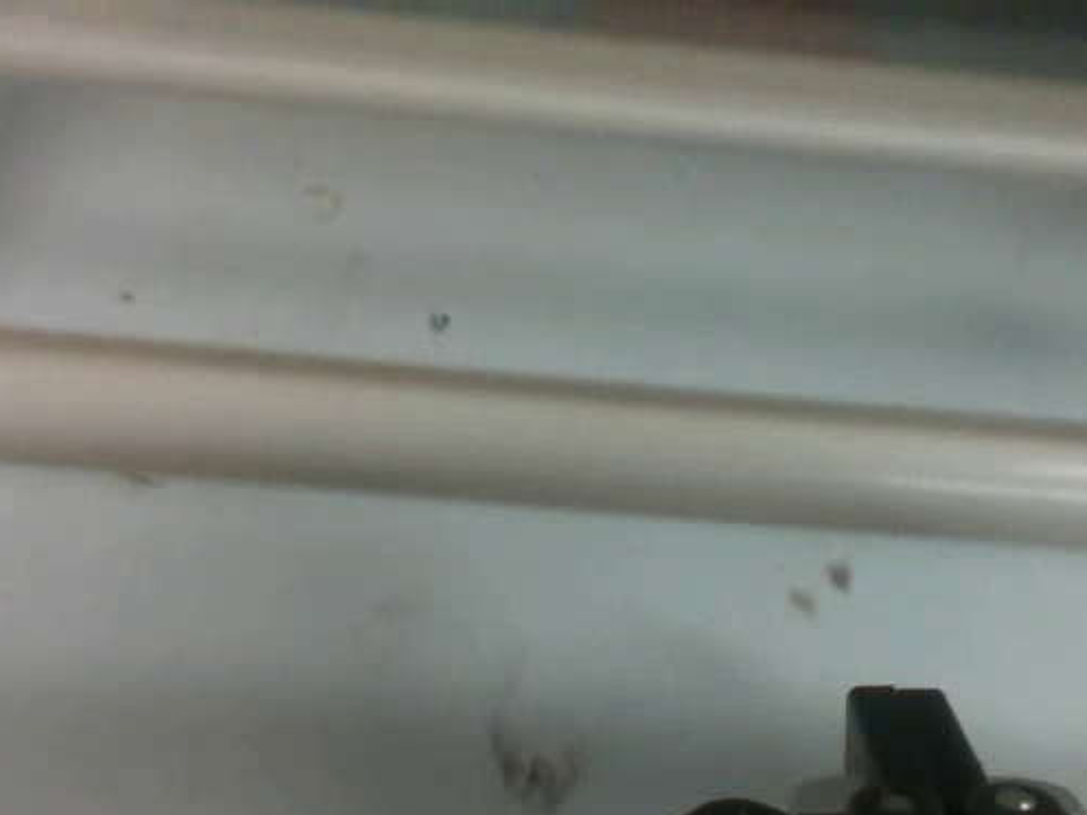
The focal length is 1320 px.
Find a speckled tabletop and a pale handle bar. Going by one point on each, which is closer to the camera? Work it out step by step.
Speckled tabletop: pixel (310, 721), depth ≈ 26.7 cm
Pale handle bar: pixel (680, 450), depth ≈ 17.3 cm
Compare the depths: 17.3 < 26.7
Closer to the camera: pale handle bar
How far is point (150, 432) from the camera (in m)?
0.170
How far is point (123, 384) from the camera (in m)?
0.171
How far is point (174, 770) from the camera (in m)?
0.259
